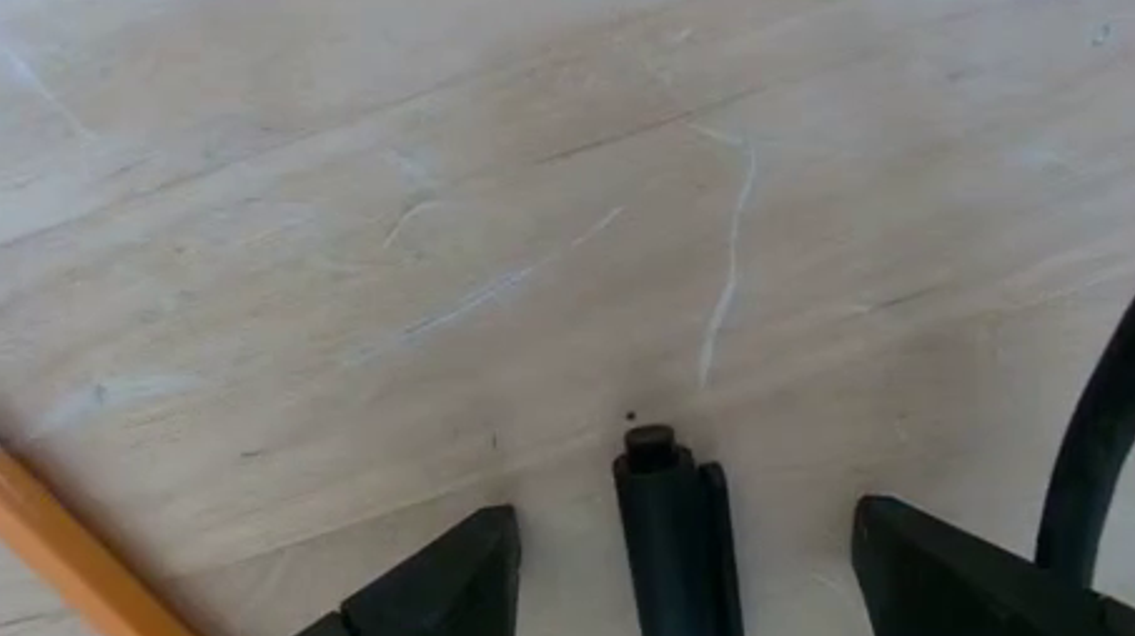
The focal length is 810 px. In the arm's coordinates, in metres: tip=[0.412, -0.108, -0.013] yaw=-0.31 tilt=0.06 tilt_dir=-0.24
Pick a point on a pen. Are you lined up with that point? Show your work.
Pen: pixel (675, 629)
Spot straight below the gripper: (682, 527)
Error right in the picture ~ -0.002 m
Error up in the picture ~ -0.006 m
Picture right, in the arm's axes = (cos(yaw), sin(yaw)) = (cos(-0.31), sin(-0.31)) = (0.952, -0.305)
Picture up, in the arm's axes = (-sin(yaw), cos(yaw)) = (0.305, 0.952)
Move = error right * picture right + error up * picture up = -0.002 * (0.952, -0.305) + (-0.006) * (0.305, 0.952) = (-0.004, -0.005) m
Target = tip + move = (0.412, -0.108) + (-0.004, -0.005) = (0.408, -0.113) m
Distance to move = sqrt((-0.004)**2 + (-0.005)**2) = 0.006 m
Lined up (within 0.02 m)? 0.006 < 0.02, so yes
